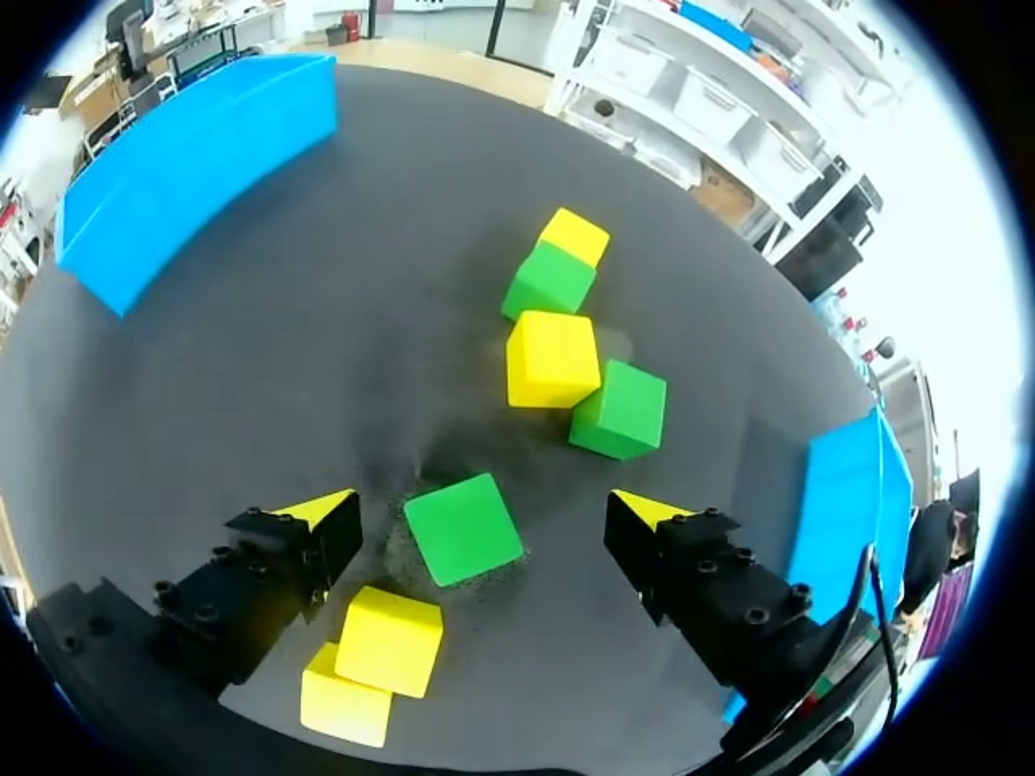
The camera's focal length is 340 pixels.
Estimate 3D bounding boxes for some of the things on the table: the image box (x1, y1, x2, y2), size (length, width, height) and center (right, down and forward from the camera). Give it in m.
1. green cube: [569, 361, 666, 461]; [0.033, 0.031, 0.029]; [0.039, 0.012, 0.136] m
2. yellow cube: [506, 310, 602, 407]; [0.031, 0.030, 0.029]; [0.011, -0.008, 0.136] m

